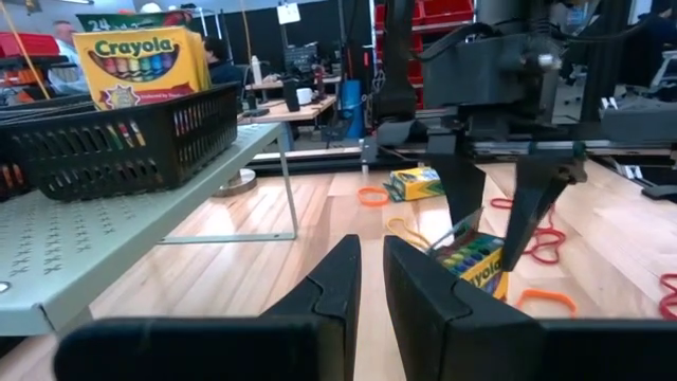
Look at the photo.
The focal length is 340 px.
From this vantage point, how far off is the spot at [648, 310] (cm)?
Close to 28.2 cm.

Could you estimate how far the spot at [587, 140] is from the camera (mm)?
Looks like 189 mm.

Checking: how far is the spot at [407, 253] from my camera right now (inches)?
It's 3.5 in away.

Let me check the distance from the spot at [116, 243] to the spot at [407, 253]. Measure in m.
That's roughly 0.137 m.

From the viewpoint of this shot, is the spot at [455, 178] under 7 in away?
no

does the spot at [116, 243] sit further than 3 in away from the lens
yes

